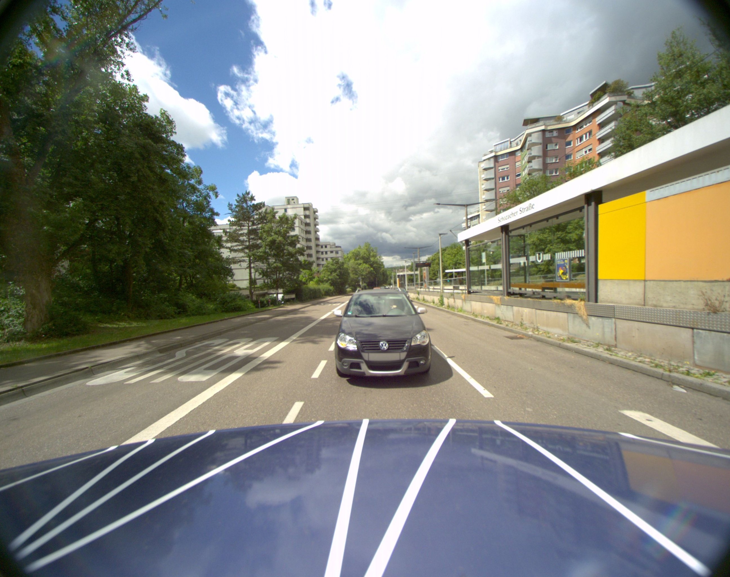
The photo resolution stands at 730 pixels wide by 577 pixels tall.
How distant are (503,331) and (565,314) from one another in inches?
86.1

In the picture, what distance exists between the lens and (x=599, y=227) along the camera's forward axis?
5.37 metres

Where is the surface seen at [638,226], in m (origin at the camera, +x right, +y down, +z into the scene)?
(4.85, -1.15, 4.58)

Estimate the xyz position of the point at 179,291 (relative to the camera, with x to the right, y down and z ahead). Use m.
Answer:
(-15.16, 0.01, 20.79)

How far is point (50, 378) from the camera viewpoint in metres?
4.88

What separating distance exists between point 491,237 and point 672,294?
7.40 metres

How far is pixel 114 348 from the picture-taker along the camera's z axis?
295 inches

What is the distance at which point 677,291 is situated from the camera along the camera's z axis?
406 cm

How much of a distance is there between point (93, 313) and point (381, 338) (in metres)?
16.2

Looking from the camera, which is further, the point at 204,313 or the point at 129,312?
the point at 204,313

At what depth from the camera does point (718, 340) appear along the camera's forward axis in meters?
3.53

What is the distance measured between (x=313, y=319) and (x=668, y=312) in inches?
497

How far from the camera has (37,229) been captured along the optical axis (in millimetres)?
7696

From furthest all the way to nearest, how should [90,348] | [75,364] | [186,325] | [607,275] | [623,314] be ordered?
[186,325] → [90,348] → [75,364] → [607,275] → [623,314]

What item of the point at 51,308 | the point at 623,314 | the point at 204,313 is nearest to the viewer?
the point at 623,314

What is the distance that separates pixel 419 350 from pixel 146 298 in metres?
20.1

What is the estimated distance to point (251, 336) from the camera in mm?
9618

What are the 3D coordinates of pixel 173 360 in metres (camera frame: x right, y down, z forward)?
(-4.87, 1.75, 6.49)

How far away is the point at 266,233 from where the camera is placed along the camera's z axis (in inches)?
955

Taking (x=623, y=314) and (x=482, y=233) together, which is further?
(x=482, y=233)

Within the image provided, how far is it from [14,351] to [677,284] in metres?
15.1

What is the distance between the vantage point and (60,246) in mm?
9100

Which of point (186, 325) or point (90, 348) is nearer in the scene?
point (90, 348)
